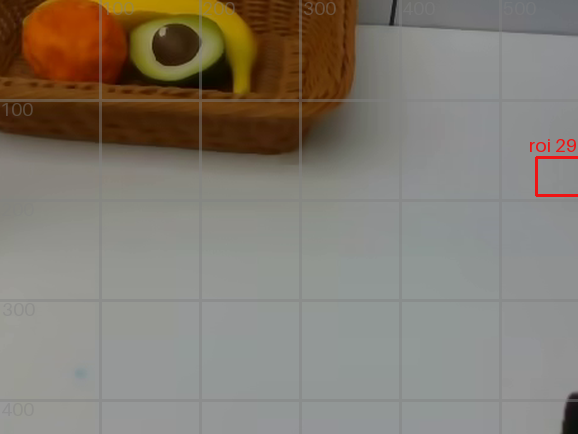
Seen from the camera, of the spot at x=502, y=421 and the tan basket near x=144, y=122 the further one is the tan basket near x=144, y=122.
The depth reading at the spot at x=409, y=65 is 65cm.
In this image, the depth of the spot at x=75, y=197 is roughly 53cm.
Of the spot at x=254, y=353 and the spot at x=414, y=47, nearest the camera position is the spot at x=254, y=353.
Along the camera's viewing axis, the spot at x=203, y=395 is 42cm out.
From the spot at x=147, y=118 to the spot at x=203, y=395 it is 20cm.
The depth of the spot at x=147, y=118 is 52cm.
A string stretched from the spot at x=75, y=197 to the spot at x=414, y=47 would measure 32cm.
